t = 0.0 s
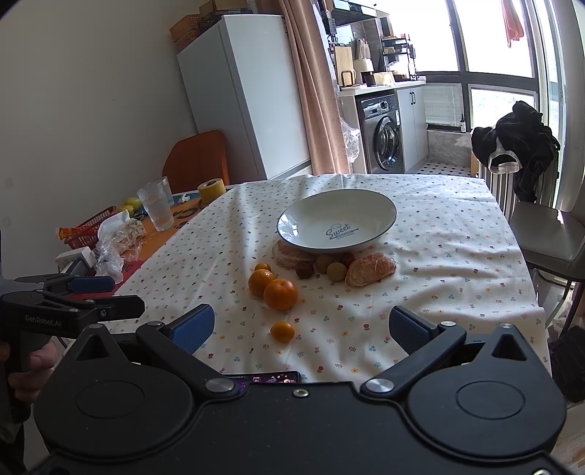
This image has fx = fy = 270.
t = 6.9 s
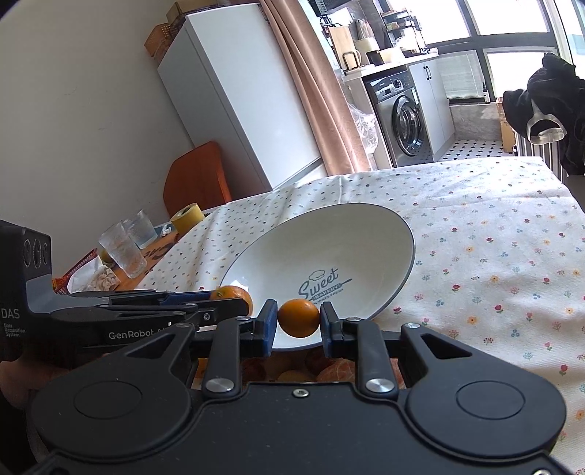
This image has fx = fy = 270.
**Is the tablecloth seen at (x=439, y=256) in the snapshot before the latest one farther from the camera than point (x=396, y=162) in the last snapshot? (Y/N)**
N

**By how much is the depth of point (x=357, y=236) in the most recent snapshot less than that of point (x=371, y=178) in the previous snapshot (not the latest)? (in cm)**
37.0

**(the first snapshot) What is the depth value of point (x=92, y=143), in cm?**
104.6

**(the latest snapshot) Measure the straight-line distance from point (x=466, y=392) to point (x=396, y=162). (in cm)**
179.1

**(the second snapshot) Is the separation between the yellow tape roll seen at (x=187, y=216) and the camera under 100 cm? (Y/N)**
Y

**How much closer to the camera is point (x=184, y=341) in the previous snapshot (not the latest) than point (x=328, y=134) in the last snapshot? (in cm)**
112.7

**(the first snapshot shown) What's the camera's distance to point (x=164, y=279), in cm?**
47.5

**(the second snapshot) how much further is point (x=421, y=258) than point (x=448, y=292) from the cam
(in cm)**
4.9

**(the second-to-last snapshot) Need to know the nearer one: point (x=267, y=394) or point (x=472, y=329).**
point (x=267, y=394)

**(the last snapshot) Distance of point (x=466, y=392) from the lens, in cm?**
4.7

